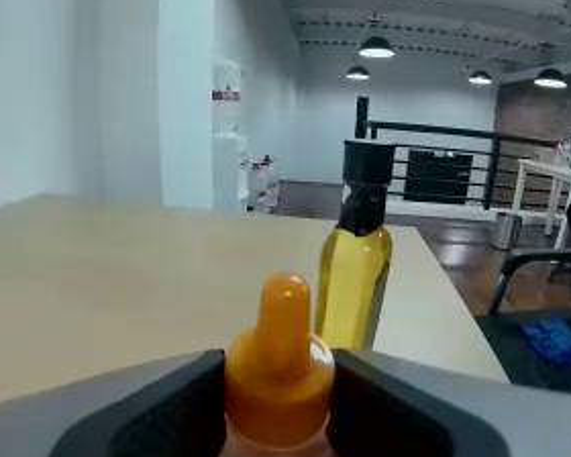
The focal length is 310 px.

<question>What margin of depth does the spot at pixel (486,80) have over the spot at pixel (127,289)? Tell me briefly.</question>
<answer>Roughly 366.0 centimeters.</answer>
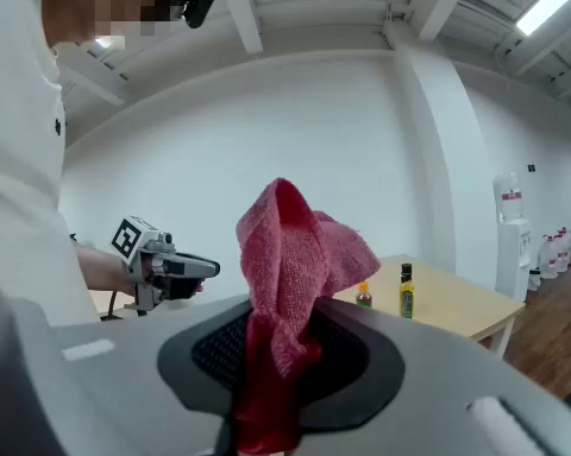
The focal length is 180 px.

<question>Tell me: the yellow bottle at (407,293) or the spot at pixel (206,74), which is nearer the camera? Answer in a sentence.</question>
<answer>Pretty sure it's the yellow bottle at (407,293).</answer>
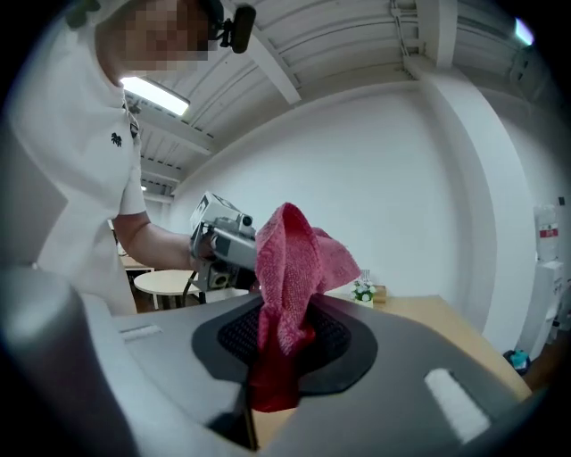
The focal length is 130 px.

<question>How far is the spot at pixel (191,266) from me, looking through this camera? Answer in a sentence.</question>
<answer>It's roughly 21.2 centimeters from the lens.</answer>
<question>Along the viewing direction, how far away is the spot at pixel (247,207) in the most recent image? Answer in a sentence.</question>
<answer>It's roughly 152.7 centimeters from the lens.</answer>
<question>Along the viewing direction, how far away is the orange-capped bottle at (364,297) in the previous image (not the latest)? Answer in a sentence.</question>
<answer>I'd say 54.2 centimeters.</answer>
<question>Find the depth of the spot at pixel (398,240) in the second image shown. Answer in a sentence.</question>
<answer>It's roughly 128.6 centimeters from the lens.</answer>
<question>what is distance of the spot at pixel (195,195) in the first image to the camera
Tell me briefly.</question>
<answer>130.7 centimeters, roughly.</answer>
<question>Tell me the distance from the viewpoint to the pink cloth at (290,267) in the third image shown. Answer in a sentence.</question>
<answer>It's 9.2 centimeters away.</answer>
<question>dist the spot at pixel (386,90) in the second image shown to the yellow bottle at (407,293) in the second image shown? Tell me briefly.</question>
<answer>Close to 166.1 centimeters.</answer>
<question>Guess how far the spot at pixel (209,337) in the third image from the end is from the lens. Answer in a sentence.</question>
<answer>The spot at pixel (209,337) in the third image from the end sits about 30.2 centimeters away.</answer>
